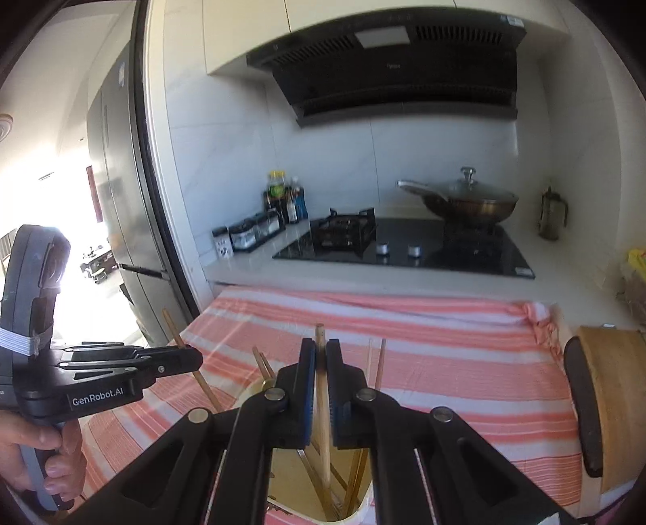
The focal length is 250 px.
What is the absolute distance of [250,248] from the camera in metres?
0.866

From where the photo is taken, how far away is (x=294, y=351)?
1.526 ft

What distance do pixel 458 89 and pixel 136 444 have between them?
49.47 inches

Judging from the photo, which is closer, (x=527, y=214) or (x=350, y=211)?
(x=527, y=214)

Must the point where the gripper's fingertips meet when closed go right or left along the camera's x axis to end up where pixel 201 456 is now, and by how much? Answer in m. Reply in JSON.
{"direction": "left", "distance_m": 0.035}

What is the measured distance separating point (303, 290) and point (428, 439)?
562 mm

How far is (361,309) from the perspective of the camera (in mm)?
525

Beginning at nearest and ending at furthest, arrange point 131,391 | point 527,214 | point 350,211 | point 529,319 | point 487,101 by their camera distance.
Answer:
point 131,391
point 529,319
point 487,101
point 527,214
point 350,211

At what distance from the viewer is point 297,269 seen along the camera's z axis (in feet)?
2.192

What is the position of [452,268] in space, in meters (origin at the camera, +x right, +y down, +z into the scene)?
(0.326, -0.027, 0.543)

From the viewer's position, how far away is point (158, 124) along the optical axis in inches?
21.02

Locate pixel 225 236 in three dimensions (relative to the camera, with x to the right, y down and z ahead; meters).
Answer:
(-0.317, -0.145, 0.795)

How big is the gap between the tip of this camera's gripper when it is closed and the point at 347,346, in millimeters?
343

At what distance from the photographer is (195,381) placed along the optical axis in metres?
0.415

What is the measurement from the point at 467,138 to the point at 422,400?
927 mm

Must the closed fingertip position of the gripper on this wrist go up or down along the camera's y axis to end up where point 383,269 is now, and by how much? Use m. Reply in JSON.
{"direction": "up", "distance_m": 0.061}

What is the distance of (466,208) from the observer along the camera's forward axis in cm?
52.6

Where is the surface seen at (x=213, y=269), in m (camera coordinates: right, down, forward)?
(-0.354, -0.032, 0.786)

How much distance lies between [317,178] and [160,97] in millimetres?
767

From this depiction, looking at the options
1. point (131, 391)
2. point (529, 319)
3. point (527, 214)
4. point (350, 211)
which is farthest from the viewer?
point (350, 211)

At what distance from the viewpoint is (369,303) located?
1.716 feet

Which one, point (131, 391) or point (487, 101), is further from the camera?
point (487, 101)

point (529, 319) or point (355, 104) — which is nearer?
point (529, 319)

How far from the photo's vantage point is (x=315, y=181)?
1087 millimetres

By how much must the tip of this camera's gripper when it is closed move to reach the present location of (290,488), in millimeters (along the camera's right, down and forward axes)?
(-37, 227, 100)

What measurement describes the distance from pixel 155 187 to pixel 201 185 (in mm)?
171
